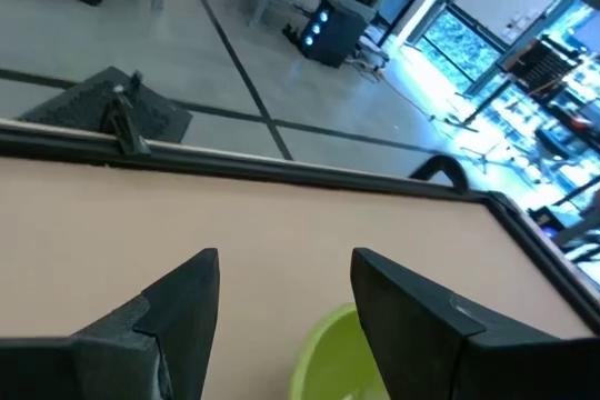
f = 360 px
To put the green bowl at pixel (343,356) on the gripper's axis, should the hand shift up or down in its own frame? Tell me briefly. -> It's down.
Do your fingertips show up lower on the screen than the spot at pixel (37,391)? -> No.
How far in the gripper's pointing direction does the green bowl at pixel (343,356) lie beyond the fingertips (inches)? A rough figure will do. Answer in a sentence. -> To be level with the green bowl at pixel (343,356), the gripper must still advance 4in.
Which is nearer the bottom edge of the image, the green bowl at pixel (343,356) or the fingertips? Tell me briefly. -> The green bowl at pixel (343,356) is nearer the bottom of the image than the fingertips.
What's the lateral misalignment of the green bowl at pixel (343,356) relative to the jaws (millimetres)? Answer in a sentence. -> Centering the tool tip on the green bowl at pixel (343,356) calls for a sideways translation of 54mm to the right.
